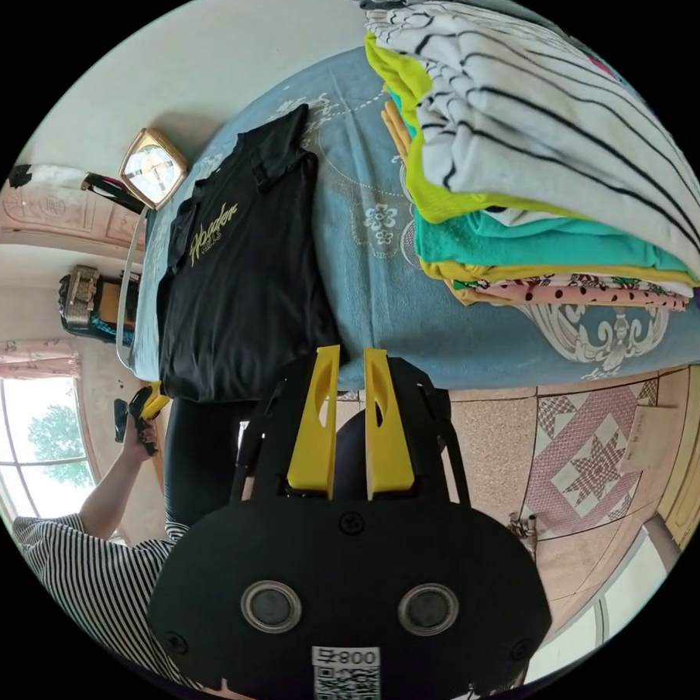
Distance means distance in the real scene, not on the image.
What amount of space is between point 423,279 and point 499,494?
93.1 centimetres

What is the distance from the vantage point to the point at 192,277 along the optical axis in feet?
1.42

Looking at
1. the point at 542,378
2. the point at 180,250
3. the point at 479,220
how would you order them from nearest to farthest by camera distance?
the point at 479,220
the point at 542,378
the point at 180,250

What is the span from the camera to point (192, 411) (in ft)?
1.32

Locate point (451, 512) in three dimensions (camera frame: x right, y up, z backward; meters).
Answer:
(0.027, -0.043, -0.044)

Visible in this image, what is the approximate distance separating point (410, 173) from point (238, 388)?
365 mm

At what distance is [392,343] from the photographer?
0.21 meters

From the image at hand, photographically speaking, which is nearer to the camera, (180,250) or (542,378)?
(542,378)

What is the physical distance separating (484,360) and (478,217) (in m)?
0.13

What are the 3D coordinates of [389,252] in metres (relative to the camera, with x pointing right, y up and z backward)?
(0.041, 0.105, -0.218)

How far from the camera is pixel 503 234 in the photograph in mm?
93

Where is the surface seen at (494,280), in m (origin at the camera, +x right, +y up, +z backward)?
(0.102, 0.050, -0.130)

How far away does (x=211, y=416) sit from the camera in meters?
0.43

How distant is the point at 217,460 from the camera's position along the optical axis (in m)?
0.39

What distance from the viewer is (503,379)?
189 mm

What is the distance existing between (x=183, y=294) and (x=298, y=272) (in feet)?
1.34

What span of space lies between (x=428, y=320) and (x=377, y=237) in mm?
112

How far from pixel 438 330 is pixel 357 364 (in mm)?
90

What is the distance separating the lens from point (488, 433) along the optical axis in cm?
67.7

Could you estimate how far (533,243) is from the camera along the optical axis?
0.300ft

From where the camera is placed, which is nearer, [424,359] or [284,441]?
[284,441]

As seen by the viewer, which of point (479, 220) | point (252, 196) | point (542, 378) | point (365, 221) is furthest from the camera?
point (252, 196)

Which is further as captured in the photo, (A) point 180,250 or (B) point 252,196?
(A) point 180,250
